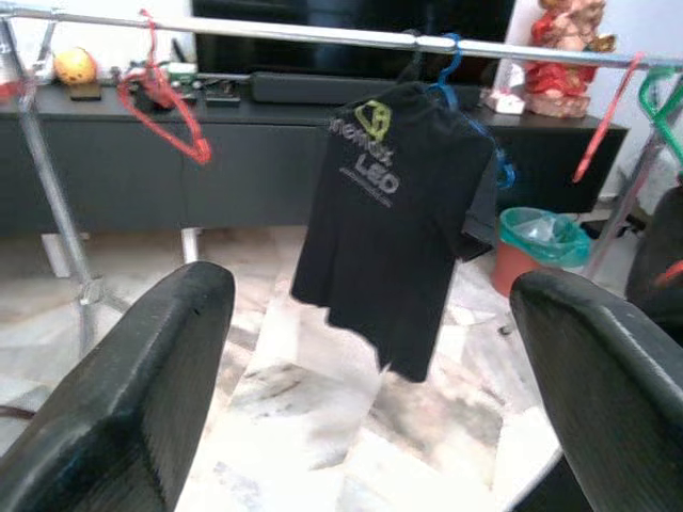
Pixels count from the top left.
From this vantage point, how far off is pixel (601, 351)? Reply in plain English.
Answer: Pixel (601, 351) sits 6.9 cm from the camera.
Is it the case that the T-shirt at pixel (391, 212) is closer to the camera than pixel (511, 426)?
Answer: Yes
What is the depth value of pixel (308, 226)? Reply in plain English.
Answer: Pixel (308, 226) is at a depth of 98.2 cm.
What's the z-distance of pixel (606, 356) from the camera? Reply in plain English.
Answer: From the lens, pixel (606, 356) is about 6.8 cm away.
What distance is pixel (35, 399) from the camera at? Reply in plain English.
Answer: Pixel (35, 399) sits 95.7 cm from the camera.
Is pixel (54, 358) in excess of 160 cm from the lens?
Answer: No
